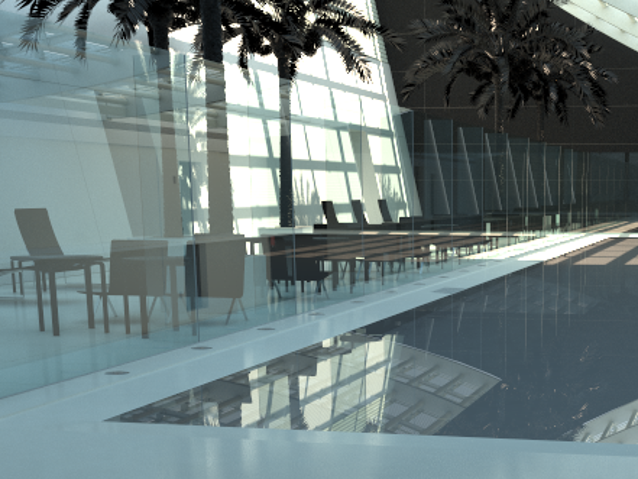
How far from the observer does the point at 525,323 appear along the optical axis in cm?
1456

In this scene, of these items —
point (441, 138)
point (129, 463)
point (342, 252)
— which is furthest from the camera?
point (441, 138)

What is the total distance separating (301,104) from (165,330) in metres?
4.55

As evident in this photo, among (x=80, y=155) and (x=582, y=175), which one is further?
(x=582, y=175)

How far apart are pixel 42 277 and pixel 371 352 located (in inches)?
134

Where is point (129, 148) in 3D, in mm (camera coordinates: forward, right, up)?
(11352, -1577, 723)

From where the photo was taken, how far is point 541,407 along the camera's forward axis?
8.83 metres

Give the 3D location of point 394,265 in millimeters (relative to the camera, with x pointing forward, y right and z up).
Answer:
(19510, 1137, -388)

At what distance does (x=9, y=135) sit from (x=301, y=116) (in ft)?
20.7

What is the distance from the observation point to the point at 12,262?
9533 mm

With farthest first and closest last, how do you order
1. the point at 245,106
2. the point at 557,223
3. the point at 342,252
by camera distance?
1. the point at 557,223
2. the point at 342,252
3. the point at 245,106

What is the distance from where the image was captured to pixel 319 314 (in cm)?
1529

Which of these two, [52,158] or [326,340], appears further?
[326,340]

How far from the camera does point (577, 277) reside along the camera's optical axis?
22.3 m

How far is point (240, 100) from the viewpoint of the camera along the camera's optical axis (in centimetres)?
1377

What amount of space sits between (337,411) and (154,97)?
13.6ft

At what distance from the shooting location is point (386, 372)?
10.7 meters

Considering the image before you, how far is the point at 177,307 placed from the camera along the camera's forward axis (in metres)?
12.1

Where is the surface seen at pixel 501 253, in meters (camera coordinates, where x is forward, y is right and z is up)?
(28.11, 4.00, -0.28)

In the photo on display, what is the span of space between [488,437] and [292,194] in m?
7.79

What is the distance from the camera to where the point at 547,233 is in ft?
114

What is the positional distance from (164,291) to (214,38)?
4.98 metres

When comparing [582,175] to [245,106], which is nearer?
[245,106]
